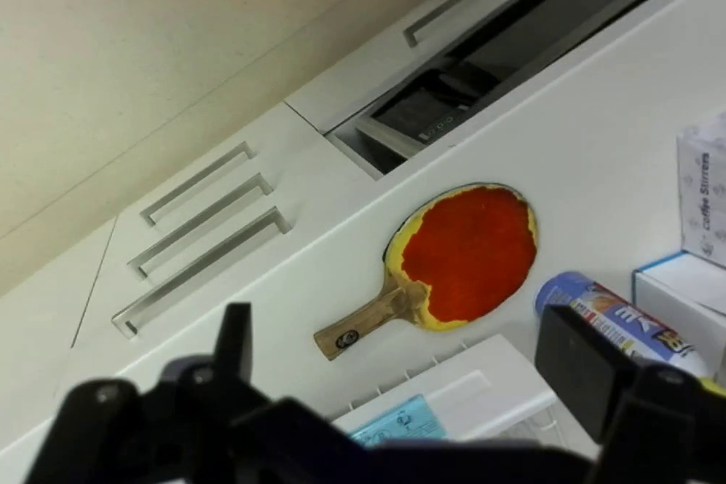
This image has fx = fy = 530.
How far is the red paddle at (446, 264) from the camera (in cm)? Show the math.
Actual span ≈ 25.4 cm
Endpoints: (317, 344), (532, 212)
Apparent span = sqrt((532 - 317)^2 + (344 - 212)^2) = 252 px
Distance from the camera = focal length * actual span / apparent span = 530 * 25.4 / 252 = 53.4 cm
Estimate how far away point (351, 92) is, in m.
1.025
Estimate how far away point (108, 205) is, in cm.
142.9
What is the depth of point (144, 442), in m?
0.111
